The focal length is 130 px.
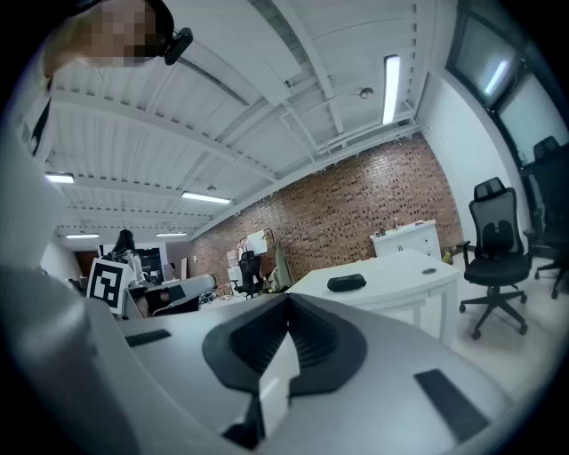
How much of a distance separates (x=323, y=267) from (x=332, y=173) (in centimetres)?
191.1

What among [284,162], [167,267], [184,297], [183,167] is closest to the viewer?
[184,297]

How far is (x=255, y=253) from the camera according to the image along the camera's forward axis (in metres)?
2.861

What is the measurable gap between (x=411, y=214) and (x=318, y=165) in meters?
1.976

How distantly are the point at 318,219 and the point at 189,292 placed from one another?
8.675 ft

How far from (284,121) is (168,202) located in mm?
3419

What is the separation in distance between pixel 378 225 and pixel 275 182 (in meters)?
2.418

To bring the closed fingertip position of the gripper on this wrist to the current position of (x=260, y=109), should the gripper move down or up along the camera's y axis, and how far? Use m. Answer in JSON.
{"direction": "up", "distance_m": 1.647}

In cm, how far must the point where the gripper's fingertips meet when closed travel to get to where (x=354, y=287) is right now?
54.0

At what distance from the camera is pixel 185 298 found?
14.3cm

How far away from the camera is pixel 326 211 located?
8.487ft

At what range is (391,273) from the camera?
0.515 m

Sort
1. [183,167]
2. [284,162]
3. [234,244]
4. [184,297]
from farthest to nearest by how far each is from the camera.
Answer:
[234,244] > [284,162] > [183,167] > [184,297]

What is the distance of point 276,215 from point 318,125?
204.6 cm

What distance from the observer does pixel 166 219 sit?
344.9cm

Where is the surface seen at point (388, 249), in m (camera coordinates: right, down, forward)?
(1.480, 0.304, 1.675)

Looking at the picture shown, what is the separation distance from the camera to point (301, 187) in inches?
112.34

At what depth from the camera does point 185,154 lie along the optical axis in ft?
5.719

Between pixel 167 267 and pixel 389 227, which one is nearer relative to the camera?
pixel 389 227

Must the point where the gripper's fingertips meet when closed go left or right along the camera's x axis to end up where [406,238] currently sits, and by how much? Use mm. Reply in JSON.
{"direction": "right", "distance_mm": 1709}

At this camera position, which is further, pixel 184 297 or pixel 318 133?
pixel 318 133

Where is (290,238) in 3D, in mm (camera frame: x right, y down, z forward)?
(71, 228, 2977)

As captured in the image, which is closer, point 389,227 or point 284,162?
point 389,227

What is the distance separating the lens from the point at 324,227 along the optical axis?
8.548 ft

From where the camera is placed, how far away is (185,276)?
5.393m

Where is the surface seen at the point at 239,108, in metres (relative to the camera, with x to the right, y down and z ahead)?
(-0.618, -1.560, 1.358)

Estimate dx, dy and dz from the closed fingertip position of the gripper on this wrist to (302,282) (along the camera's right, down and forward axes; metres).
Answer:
(0.112, 0.307, 0.756)
